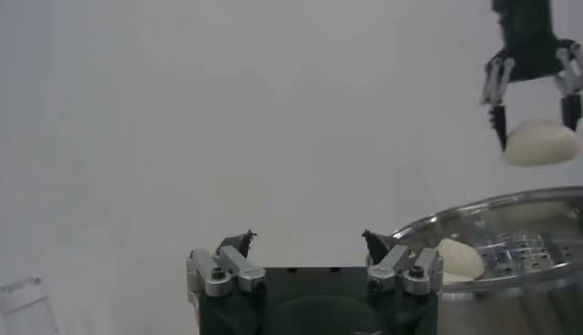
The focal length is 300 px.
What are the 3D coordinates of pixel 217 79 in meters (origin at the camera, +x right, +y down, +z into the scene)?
(-0.169, -0.198, 0.665)

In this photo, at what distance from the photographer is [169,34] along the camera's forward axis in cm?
65.5

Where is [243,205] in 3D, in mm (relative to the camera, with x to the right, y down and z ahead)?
(-110, 82, 669)

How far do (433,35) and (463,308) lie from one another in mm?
635

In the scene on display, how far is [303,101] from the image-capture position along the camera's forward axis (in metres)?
0.680

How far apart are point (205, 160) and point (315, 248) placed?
0.314 m

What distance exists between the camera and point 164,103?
654mm

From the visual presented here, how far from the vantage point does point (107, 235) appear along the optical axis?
64.0 cm

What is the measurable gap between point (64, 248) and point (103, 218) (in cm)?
9.9

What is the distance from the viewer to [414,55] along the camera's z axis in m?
0.691

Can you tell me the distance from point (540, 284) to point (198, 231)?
23.24 inches

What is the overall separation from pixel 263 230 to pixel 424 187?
380mm

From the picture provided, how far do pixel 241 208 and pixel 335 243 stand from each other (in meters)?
0.226

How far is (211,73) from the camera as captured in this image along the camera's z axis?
66.4cm

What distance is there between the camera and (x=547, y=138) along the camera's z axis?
34.2 centimetres

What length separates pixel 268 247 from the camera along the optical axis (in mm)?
672

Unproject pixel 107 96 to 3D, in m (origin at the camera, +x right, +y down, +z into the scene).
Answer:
(-0.400, -0.156, 0.638)

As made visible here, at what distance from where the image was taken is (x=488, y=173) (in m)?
0.688
